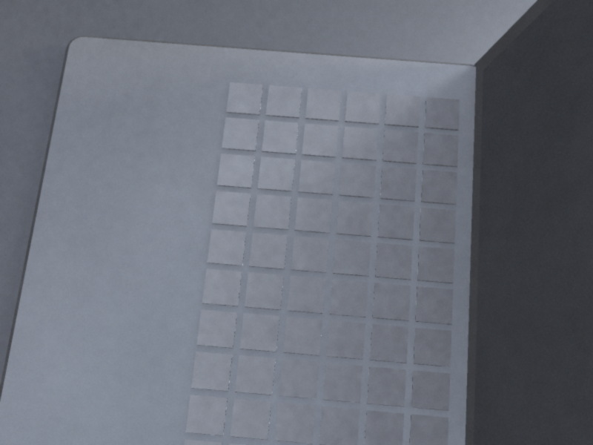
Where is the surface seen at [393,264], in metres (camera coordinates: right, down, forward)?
(0.044, 0.019, 0.440)

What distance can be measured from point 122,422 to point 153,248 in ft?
0.260

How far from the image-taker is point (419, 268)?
43.9 centimetres

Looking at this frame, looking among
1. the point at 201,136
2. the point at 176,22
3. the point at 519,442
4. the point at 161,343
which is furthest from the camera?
the point at 176,22

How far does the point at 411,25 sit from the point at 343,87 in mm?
56

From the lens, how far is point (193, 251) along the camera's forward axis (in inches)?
17.46

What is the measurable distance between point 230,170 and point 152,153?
0.038 metres

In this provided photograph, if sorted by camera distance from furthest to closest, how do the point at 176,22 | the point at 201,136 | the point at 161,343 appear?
the point at 176,22
the point at 201,136
the point at 161,343

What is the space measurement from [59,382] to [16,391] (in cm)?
1.9

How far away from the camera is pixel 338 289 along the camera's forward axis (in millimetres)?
436

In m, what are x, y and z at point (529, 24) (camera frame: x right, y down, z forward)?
(0.101, -0.086, 0.424)

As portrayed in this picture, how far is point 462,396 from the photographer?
0.420 m

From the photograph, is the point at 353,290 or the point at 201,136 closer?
the point at 353,290

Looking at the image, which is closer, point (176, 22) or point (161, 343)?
point (161, 343)

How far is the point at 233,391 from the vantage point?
1.382ft

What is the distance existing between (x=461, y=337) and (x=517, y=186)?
71 mm

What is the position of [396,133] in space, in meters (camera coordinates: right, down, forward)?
(0.048, -0.042, 0.462)

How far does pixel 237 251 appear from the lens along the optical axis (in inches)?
17.41

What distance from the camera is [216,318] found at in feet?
1.416

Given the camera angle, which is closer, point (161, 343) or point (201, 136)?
point (161, 343)

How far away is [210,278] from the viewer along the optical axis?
1.437 feet

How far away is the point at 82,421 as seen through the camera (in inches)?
16.43

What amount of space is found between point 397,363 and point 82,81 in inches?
8.00
